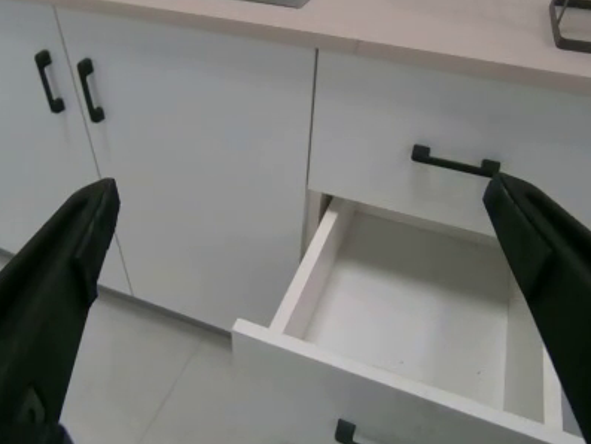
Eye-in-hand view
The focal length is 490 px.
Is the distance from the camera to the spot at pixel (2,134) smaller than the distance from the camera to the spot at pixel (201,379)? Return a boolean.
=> True
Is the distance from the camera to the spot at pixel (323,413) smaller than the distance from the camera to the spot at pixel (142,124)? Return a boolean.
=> True
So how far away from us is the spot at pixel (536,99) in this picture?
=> 0.539 meters.
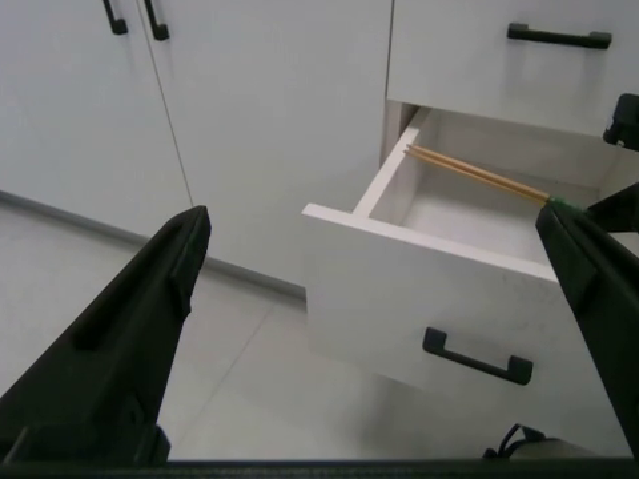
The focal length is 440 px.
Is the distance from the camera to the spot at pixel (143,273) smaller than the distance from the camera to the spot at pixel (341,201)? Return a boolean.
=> True
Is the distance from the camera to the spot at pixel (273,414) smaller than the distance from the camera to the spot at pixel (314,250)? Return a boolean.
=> False
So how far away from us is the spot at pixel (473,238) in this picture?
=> 0.631 meters.
